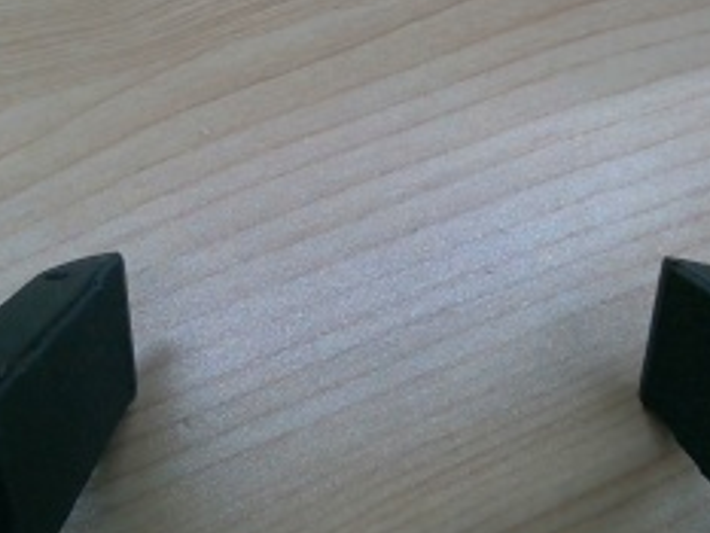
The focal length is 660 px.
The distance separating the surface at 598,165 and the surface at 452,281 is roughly 38 mm.
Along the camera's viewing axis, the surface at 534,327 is 111 mm out.
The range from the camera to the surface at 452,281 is 114 mm.
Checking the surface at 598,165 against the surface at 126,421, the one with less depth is the surface at 126,421.
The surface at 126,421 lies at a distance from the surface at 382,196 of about 58 mm.
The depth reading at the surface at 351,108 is 130 mm.
